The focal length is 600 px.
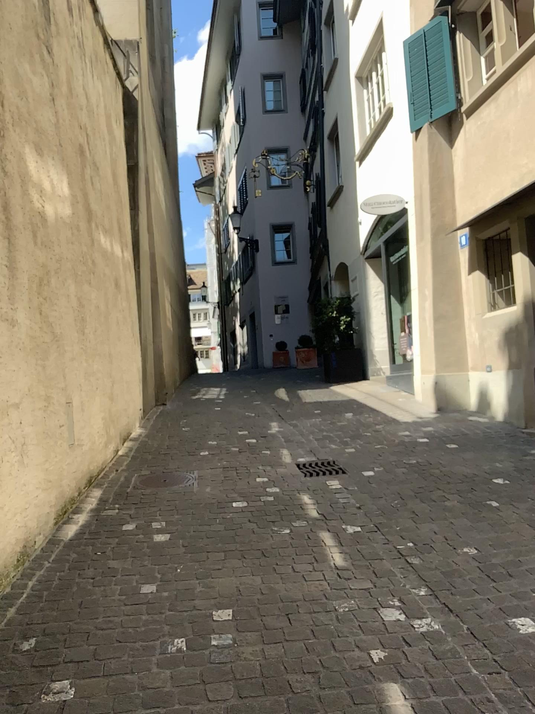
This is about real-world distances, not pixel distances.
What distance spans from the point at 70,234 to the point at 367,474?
3.02 m

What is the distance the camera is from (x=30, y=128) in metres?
3.95

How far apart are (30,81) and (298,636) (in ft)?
12.7

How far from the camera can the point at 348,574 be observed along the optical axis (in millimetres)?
3025

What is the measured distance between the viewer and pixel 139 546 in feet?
11.2

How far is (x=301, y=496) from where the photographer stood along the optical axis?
170 inches

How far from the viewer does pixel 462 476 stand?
4.54 metres

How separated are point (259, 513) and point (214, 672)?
5.80 ft

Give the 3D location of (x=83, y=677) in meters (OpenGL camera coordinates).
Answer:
(-0.68, -1.18, -2.19)

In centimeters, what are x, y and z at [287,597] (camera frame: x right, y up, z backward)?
(9, -112, -278)

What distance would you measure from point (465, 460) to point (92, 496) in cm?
298

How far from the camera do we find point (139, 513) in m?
3.96

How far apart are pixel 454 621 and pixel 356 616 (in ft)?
1.36

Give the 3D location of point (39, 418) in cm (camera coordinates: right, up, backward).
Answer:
(-137, -38, -358)

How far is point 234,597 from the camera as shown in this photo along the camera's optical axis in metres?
2.78

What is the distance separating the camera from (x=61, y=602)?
2.76 meters

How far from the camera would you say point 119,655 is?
2.33 m
